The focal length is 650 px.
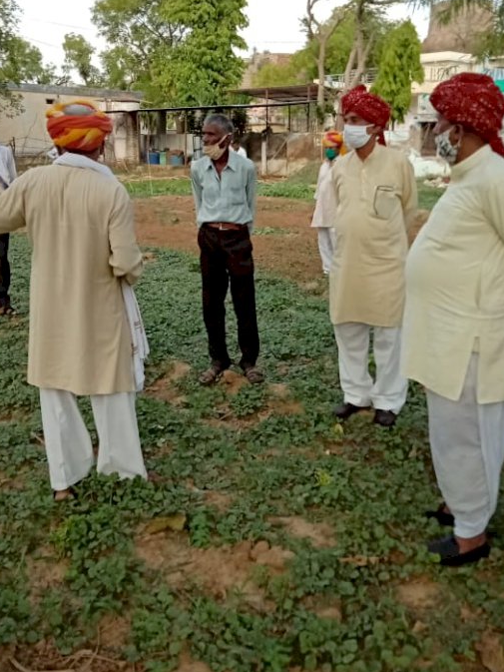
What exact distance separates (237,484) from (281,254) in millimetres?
6483

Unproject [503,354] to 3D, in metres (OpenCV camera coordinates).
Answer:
(0.96, 0.07, 2.48)

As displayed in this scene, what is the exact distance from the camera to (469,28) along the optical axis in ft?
27.0

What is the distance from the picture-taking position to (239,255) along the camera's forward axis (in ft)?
14.8

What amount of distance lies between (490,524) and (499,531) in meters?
0.06

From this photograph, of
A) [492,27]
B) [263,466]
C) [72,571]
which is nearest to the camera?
[72,571]

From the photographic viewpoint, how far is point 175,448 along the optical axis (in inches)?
151

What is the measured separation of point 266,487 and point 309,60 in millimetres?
41652

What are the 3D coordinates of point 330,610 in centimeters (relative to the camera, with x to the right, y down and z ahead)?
(31, 106, 263)

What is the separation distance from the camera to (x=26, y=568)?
2891 mm

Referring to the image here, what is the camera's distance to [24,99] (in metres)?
29.9

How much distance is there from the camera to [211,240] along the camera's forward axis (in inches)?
179

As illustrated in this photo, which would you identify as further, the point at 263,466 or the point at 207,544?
the point at 263,466

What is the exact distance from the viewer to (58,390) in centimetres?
316

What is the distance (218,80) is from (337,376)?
2763cm

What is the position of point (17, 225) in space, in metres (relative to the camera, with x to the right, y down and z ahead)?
(-1.11, -0.53, 3.07)

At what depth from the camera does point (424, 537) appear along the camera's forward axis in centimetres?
301

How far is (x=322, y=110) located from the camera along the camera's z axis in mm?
25326

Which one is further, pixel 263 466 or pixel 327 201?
pixel 327 201

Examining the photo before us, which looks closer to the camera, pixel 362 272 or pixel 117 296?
pixel 117 296

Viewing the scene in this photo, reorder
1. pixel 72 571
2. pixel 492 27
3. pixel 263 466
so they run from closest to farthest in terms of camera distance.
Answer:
pixel 72 571 → pixel 263 466 → pixel 492 27

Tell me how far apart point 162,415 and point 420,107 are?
1114 inches

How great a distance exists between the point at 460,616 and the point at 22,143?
3120cm
